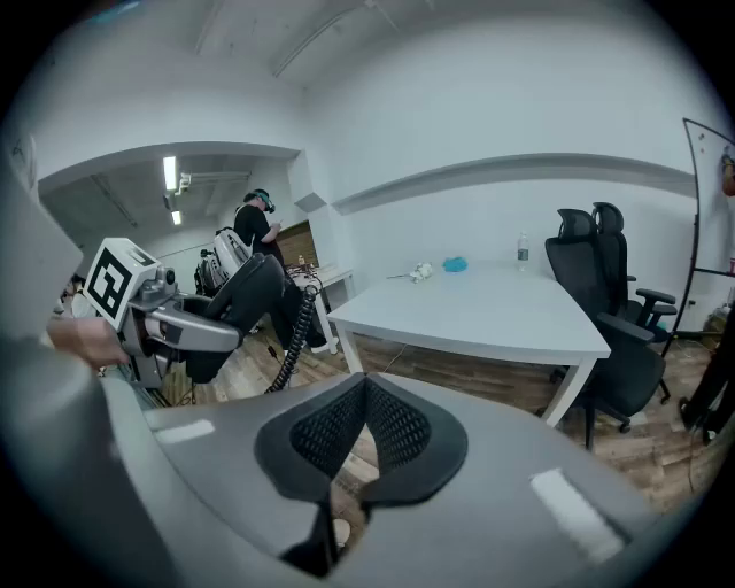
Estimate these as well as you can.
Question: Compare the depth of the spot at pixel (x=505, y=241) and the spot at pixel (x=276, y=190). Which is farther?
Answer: spot at pixel (x=276, y=190)

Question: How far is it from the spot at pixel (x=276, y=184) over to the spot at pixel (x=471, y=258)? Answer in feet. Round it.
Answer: 10

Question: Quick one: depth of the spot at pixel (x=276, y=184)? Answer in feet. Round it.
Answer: 8

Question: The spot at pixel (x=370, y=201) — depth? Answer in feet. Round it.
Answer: 5

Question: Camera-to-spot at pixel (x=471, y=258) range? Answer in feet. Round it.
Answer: 4

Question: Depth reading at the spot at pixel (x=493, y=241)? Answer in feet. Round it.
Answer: 4

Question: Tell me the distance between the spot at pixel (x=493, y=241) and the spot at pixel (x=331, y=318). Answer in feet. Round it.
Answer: 4

